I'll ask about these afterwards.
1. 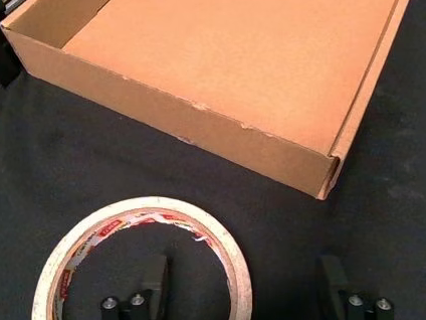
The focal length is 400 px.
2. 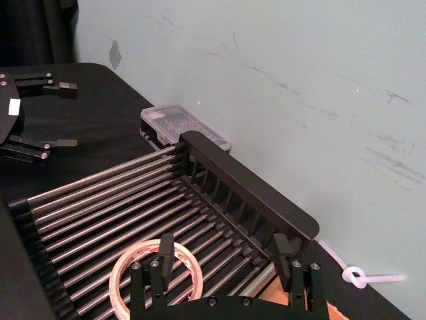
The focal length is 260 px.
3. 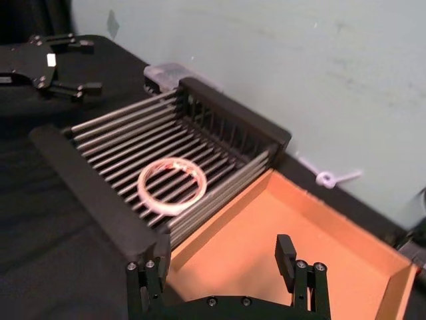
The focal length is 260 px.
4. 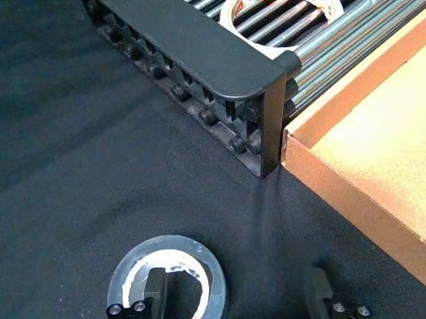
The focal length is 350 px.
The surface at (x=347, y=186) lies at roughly 179 millimetres from the camera.
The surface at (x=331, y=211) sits 199 millimetres from the camera.
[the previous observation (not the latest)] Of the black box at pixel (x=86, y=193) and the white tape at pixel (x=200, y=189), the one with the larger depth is the white tape.
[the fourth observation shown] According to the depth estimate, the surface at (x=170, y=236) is 187 millimetres from the camera.
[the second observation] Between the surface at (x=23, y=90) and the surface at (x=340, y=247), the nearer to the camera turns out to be the surface at (x=23, y=90).
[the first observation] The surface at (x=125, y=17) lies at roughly 280 millimetres from the camera.
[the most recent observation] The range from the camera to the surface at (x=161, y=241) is 186 millimetres.
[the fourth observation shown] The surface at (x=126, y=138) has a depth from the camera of 248 millimetres.
